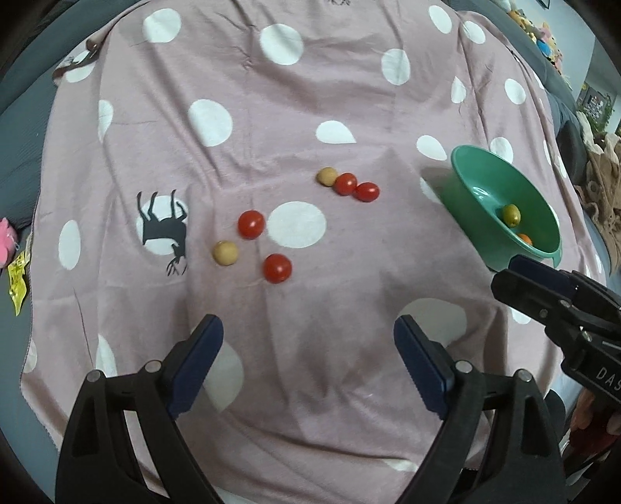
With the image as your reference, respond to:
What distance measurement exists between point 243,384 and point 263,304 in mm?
77

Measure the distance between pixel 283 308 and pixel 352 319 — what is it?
2.46 inches

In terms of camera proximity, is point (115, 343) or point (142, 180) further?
point (142, 180)

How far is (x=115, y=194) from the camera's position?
0.699 ft

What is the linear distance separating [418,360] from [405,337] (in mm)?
16

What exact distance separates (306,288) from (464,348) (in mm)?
171

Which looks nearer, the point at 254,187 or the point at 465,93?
the point at 254,187

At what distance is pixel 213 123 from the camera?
10.22 inches

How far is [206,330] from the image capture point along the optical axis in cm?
9.2

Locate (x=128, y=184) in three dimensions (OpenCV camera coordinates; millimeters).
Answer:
(-215, -81, 211)

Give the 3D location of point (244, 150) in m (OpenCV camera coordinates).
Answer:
(-0.087, -0.137, 0.286)

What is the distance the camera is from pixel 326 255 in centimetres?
25.1

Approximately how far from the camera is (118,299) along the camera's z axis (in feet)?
0.614

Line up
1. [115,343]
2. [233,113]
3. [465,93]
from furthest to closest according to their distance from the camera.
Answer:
1. [465,93]
2. [233,113]
3. [115,343]

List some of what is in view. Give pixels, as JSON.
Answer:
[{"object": "brown blanket", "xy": [606, 186]}]

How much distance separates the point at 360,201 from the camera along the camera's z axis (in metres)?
0.298

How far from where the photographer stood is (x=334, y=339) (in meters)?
0.190

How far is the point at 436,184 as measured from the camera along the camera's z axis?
32.5 centimetres
